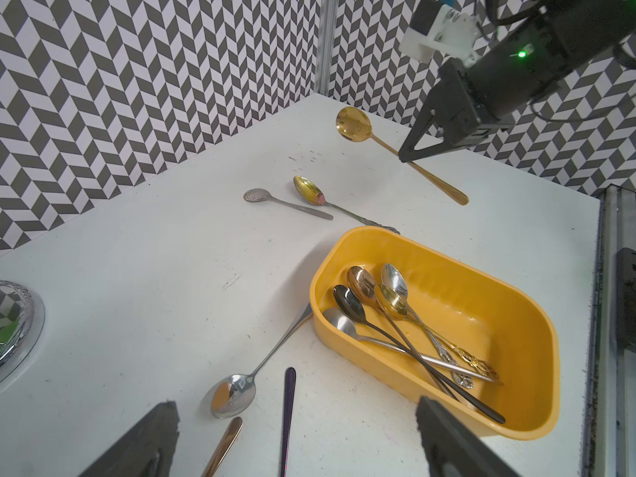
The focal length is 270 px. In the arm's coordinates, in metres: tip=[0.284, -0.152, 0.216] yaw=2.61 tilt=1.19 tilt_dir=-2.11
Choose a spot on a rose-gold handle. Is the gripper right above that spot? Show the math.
Rose-gold handle: at (235, 424)
Spot straight below the gripper: (284, 469)
Gap right in the image ≈ -0.049 m
Gap up in the image ≈ 0.035 m
Image right, in the arm's axes = (cos(yaw), sin(yaw)) = (cos(2.61), sin(2.61)) = (-0.862, 0.507)
Image up, in the arm's axes = (-sin(yaw), cos(yaw)) = (-0.507, -0.862)
Move = gap right × image right + gap up × image up = -0.049 × (-0.862, 0.507) + 0.035 × (-0.507, -0.862) = (0.024, -0.055) m
Target = tip + move = (0.284, -0.152) + (0.024, -0.055) = (0.308, -0.207) m
Distance to move = √(0.024² + (-0.055)²) = 0.060 m
Lined up (within 0.02 m)? 0.060 ≥ 0.02, so no
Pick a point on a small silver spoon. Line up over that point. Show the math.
Small silver spoon: at (392, 279)
Spot straight below the gripper: (284, 469)
Gap right in the image ≈ 0.144 m
Gap up in the image ≈ 0.188 m
Image right, in the arm's axes = (cos(yaw), sin(yaw)) = (cos(2.61), sin(2.61)) = (-0.862, 0.507)
Image up, in the arm's axes = (-sin(yaw), cos(yaw)) = (-0.507, -0.862)
Move = gap right × image right + gap up × image up = 0.144 × (-0.862, 0.507) + 0.188 × (-0.507, -0.862) = (-0.219, -0.089) m
Target = tip + move = (0.284, -0.152) + (-0.219, -0.089) = (0.065, -0.241) m
Distance to move = √((-0.219)² + (-0.089)²) = 0.236 m
Lined up to begin with (within 0.02 m)? 0.236 ≥ 0.02, so no
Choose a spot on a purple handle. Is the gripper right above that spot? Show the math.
Purple handle: at (291, 370)
Spot straight below the gripper: (284, 469)
Gap right in the image ≈ 0.009 m
Gap up in the image ≈ 0.085 m
Image right, in the arm's axes = (cos(yaw), sin(yaw)) = (cos(2.61), sin(2.61)) = (-0.862, 0.507)
Image up, in the arm's axes = (-sin(yaw), cos(yaw)) = (-0.507, -0.862)
Move = gap right × image right + gap up × image up = 0.009 × (-0.862, 0.507) + 0.085 × (-0.507, -0.862) = (-0.051, -0.069) m
Target = tip + move = (0.284, -0.152) + (-0.051, -0.069) = (0.233, -0.221) m
Distance to move = √((-0.051)² + (-0.069)²) = 0.086 m
Lined up (within 0.02 m)? 0.086 ≥ 0.02, so no
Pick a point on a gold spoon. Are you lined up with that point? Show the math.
Gold spoon: at (352, 123)
Spot straight below the gripper: (284, 469)
Gap right in the image ≈ 0.094 m
Gap up in the image ≈ 0.339 m
Image right, in the arm's axes = (cos(yaw), sin(yaw)) = (cos(2.61), sin(2.61)) = (-0.862, 0.507)
Image up, in the arm's axes = (-sin(yaw), cos(yaw)) = (-0.507, -0.862)
Move = gap right × image right + gap up × image up = 0.094 × (-0.862, 0.507) + 0.339 × (-0.507, -0.862) = (-0.253, -0.245) m
Target = tip + move = (0.284, -0.152) + (-0.253, -0.245) = (0.031, -0.397) m
Distance to move = √((-0.253)² + (-0.245)²) = 0.352 m
Lined up (within 0.02 m)? 0.352 ≥ 0.02, so no
